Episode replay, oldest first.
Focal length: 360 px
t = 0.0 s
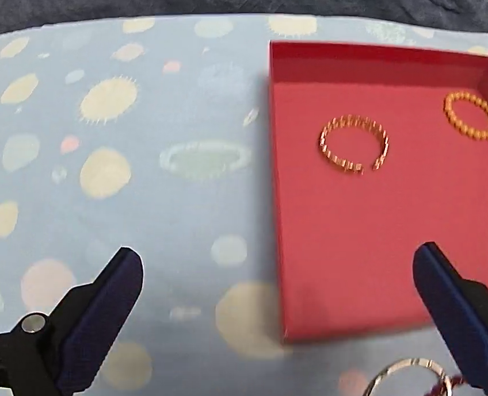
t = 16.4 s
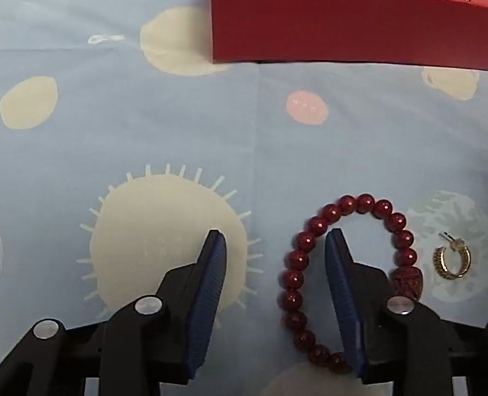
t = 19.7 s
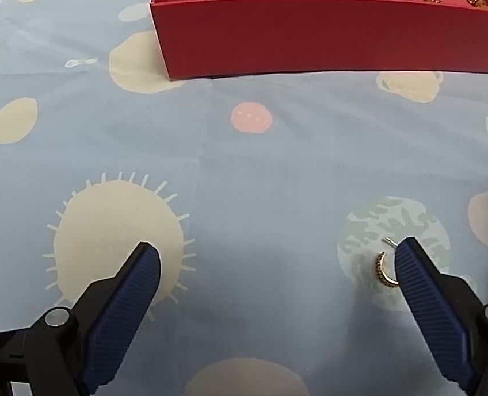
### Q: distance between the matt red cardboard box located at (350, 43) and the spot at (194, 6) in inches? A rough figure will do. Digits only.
3

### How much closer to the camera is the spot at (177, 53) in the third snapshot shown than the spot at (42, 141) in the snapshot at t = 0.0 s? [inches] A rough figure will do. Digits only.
6

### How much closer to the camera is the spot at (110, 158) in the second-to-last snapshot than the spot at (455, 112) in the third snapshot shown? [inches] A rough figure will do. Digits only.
1

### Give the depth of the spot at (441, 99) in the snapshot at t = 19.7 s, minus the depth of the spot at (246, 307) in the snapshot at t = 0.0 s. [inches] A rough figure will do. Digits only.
-2

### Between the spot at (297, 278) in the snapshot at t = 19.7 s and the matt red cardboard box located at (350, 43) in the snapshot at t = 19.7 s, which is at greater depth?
matt red cardboard box located at (350, 43) in the snapshot at t = 19.7 s

